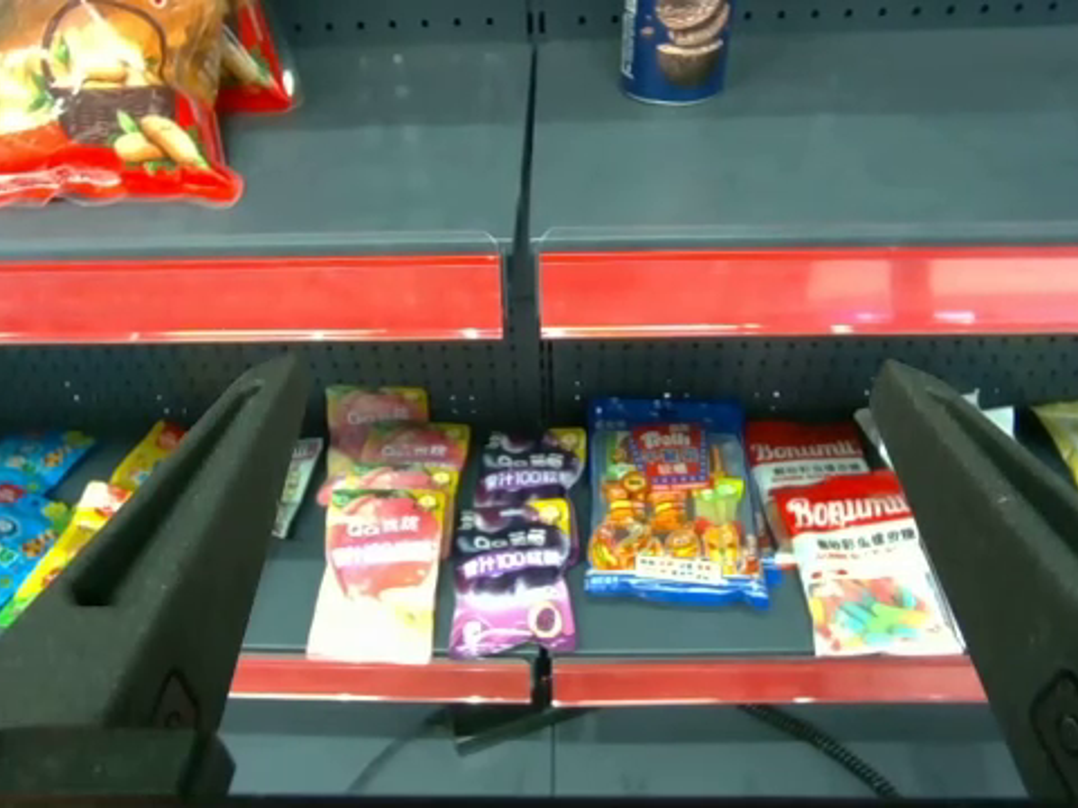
Q: The blue packet @ (x=677, y=551): how wide in millimeters? Number only.
A: 145
